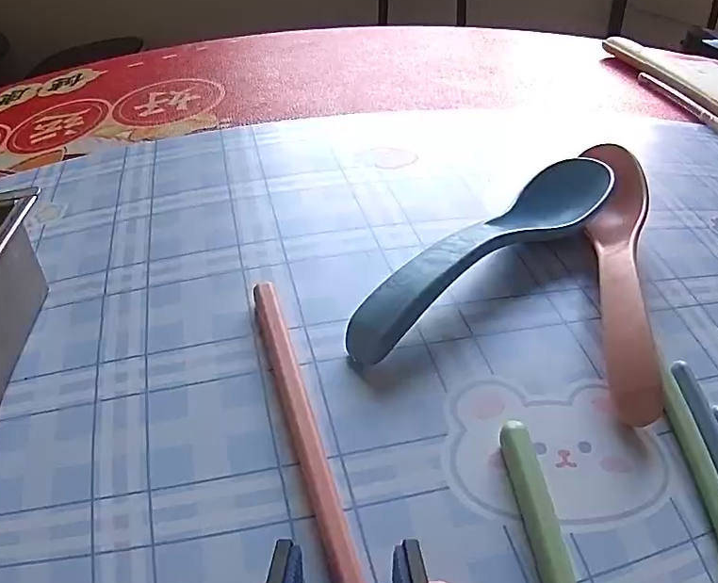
**Question:** Distance from camera to point x=526, y=564: does it exceed 6cm?
**Answer:** Yes.

**Question:** What's the camera depth reading for point x=157, y=167?
**Answer:** Approximately 27.0cm.

**Question:** I want to know how far point x=360, y=532 is from the camera.
**Answer:** Approximately 12.9cm.

